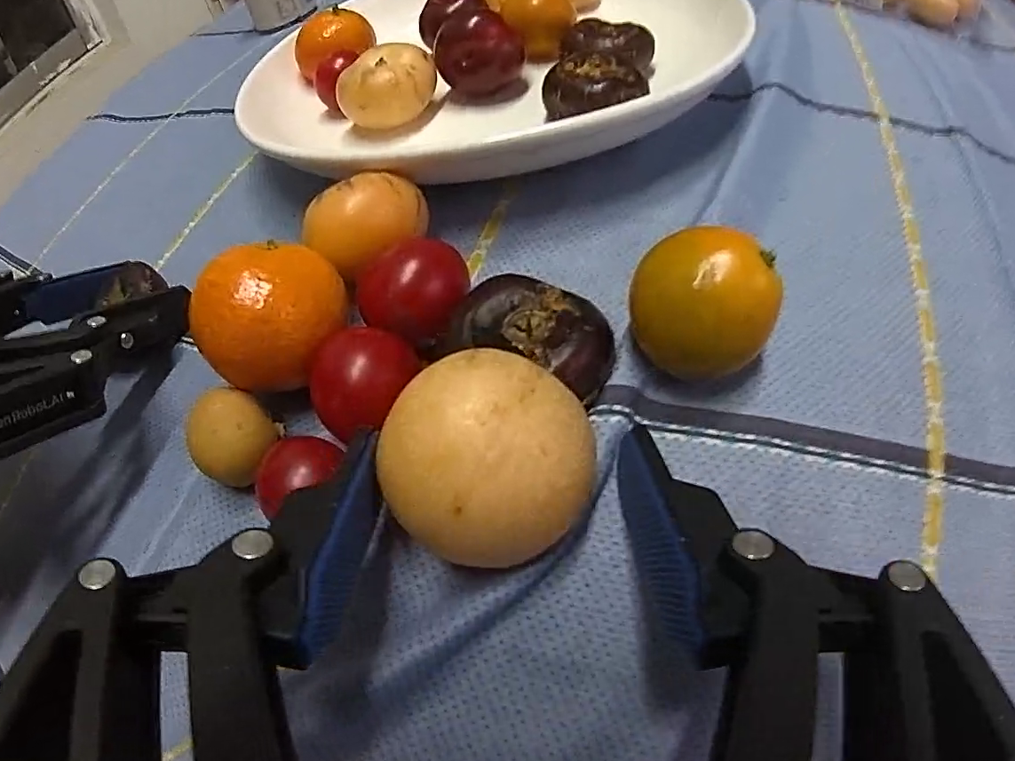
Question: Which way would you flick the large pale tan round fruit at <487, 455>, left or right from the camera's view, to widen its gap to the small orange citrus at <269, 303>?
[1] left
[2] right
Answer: [2]

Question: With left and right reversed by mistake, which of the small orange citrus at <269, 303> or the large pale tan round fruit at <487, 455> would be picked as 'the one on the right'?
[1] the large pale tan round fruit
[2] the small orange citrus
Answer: [2]

